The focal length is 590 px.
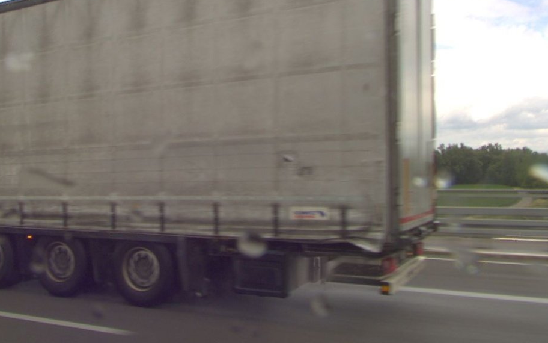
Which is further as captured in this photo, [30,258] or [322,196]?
[30,258]

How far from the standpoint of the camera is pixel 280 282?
799 centimetres

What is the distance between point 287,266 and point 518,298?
9.48ft

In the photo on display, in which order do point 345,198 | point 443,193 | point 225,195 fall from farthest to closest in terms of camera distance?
1. point 225,195
2. point 345,198
3. point 443,193

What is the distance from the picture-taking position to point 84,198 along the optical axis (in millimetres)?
7196

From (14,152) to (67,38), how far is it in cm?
169

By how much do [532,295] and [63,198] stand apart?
6168 mm

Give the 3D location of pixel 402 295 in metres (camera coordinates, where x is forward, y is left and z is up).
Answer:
(7.79, -1.56, -1.49)

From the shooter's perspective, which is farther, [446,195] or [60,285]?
[60,285]

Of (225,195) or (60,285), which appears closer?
(225,195)

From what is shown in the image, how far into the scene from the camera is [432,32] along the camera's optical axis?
5.77 meters

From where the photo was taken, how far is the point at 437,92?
18.8 feet

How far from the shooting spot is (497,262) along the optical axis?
1185 centimetres

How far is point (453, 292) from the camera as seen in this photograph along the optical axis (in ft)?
19.2

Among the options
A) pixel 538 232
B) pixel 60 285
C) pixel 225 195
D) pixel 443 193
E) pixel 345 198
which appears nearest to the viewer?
pixel 443 193

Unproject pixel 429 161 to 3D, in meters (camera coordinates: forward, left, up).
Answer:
(5.74, -1.37, 0.08)

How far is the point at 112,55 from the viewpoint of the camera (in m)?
7.08

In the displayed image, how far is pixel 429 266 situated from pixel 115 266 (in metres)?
3.58

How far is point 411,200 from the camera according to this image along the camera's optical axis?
576 centimetres

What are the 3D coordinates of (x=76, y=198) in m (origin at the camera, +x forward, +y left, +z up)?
(7.21, 2.51, -0.33)

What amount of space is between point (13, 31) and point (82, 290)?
3.60m

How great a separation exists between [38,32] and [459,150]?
17.8ft

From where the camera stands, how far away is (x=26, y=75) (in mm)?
7631
